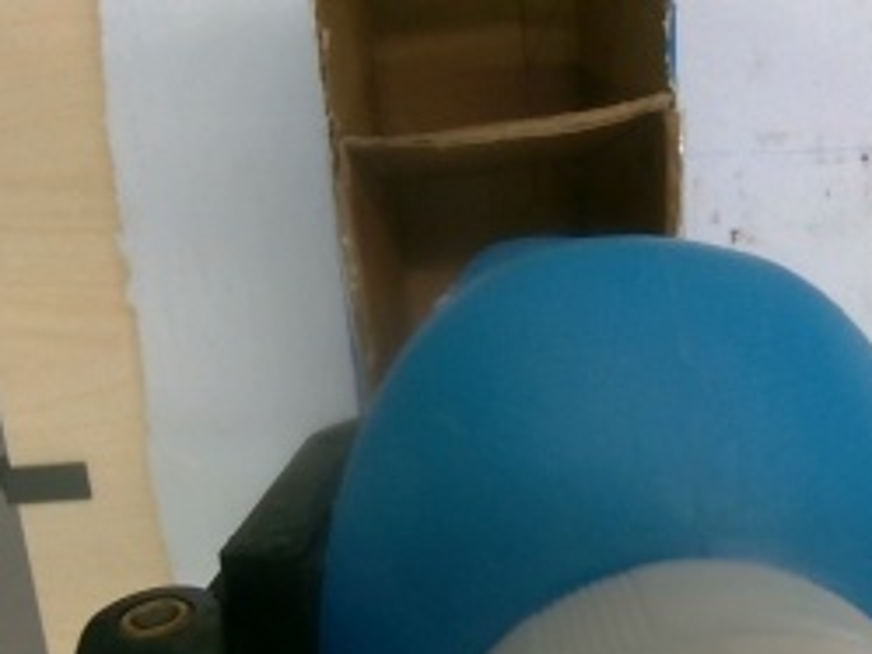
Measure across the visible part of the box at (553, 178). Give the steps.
True size: about 10.0 cm
Edge pixels: (336, 198), (678, 168)
Size in pixels = sqrt((678 - 336)^2 + (198 - 168)^2) = 343 px
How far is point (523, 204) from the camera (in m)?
0.38
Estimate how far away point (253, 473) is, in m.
0.41
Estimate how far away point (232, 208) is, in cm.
37.9
